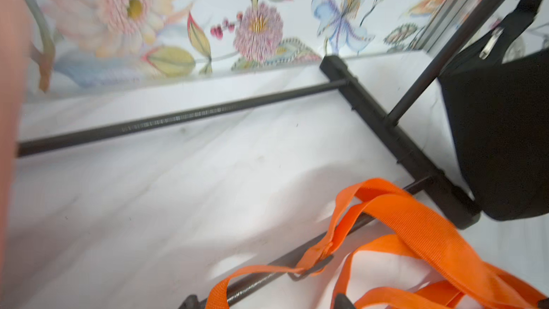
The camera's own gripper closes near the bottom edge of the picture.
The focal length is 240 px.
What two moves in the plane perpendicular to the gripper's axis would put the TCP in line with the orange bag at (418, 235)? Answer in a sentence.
The sideways and vertical offset from the gripper's axis to the orange bag at (418, 235) is 14.3 centimeters right and 6.3 centimeters down.
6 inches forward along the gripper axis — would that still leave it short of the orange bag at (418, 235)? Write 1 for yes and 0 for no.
0
